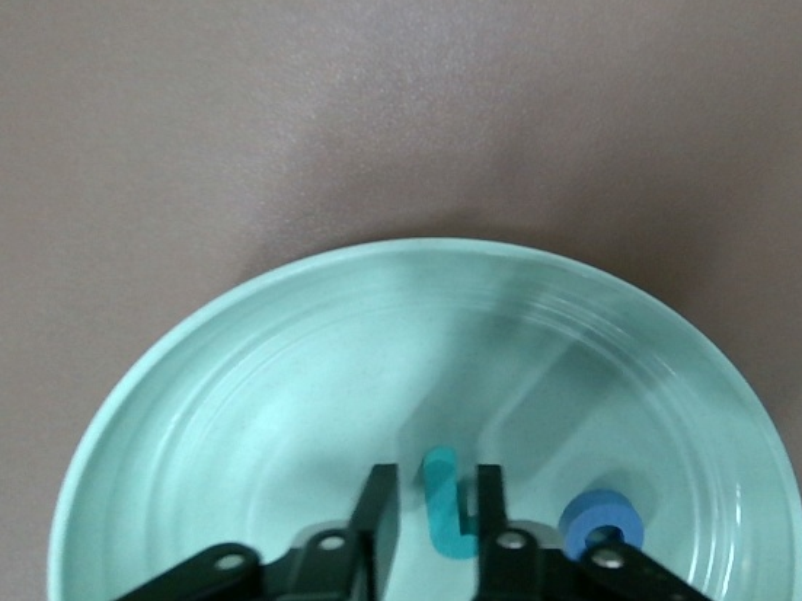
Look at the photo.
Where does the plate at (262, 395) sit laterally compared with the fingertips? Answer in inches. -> Left: 1.8 inches.
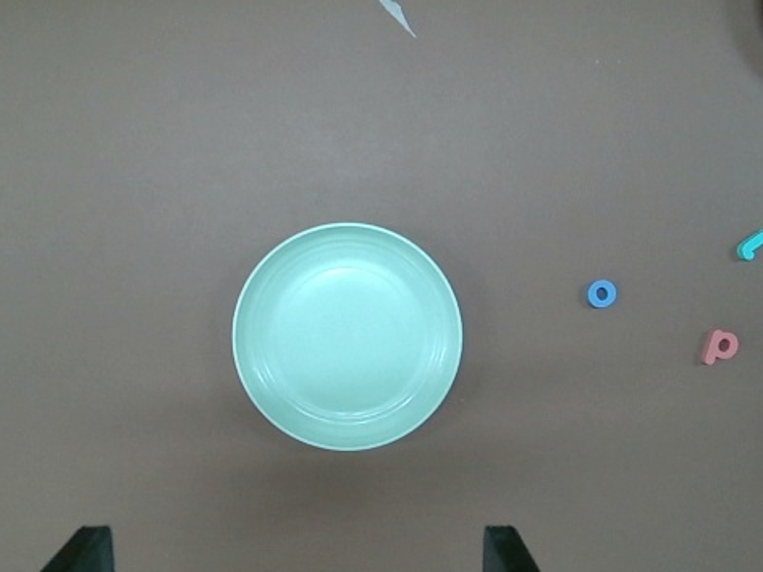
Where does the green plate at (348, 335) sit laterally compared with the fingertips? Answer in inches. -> Right: 0.7 inches.
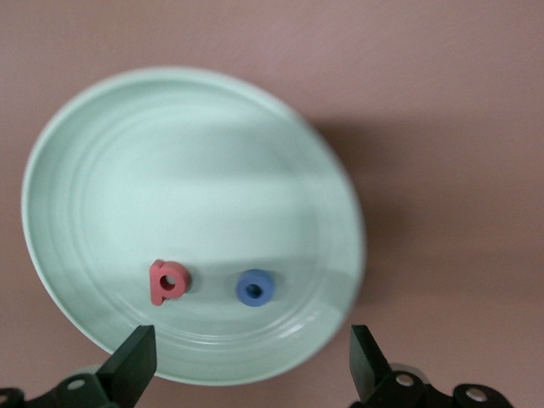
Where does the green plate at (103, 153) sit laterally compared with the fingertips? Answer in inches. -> Left: 3.5 inches.
